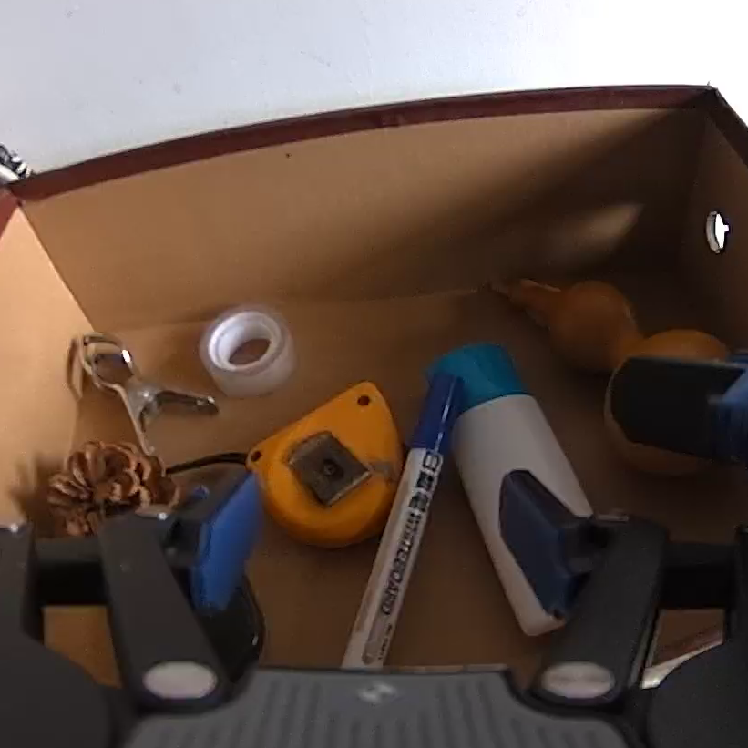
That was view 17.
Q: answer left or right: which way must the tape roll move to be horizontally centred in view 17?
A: Right
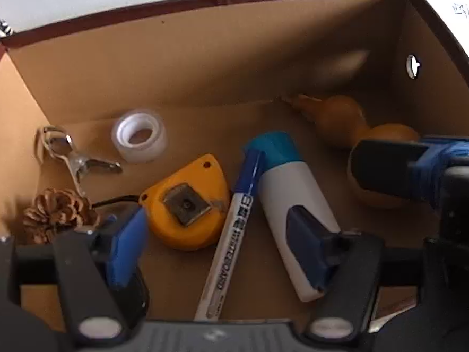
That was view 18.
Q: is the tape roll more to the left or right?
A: Left
